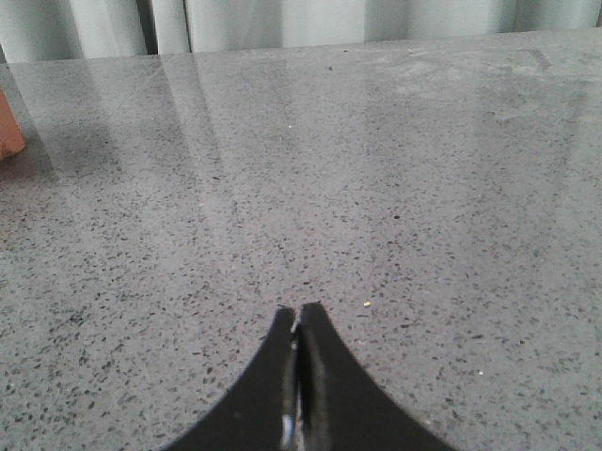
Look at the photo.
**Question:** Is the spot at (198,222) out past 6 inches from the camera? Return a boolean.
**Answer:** true

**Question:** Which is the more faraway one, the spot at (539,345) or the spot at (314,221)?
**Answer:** spot at (314,221)

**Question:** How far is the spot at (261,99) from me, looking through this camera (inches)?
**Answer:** 17.7

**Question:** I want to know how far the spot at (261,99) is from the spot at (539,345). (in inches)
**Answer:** 13.4

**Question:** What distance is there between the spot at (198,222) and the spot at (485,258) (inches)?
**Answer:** 6.2

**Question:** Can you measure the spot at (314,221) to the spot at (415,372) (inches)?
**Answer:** 4.4

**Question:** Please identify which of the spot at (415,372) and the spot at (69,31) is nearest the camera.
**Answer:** spot at (415,372)

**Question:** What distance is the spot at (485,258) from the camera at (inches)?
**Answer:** 8.9

